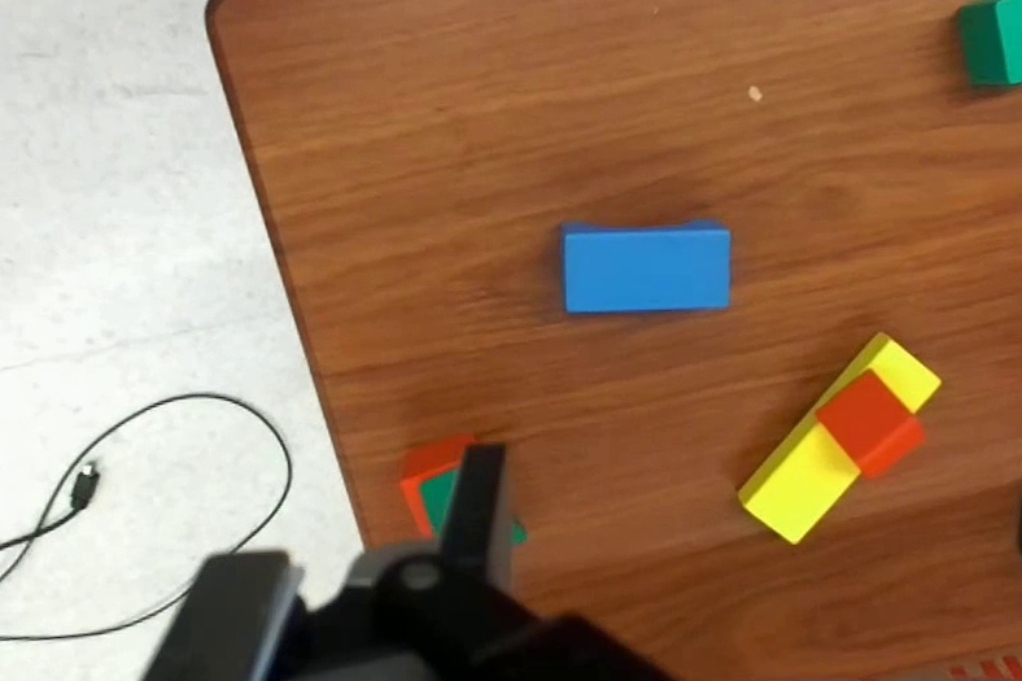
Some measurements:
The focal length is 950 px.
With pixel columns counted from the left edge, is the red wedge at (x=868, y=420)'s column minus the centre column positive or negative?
Positive.

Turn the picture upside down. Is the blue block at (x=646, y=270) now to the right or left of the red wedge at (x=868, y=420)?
Right.

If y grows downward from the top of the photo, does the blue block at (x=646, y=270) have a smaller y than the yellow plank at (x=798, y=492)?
Yes.

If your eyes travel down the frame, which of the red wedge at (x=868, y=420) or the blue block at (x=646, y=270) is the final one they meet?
The red wedge.

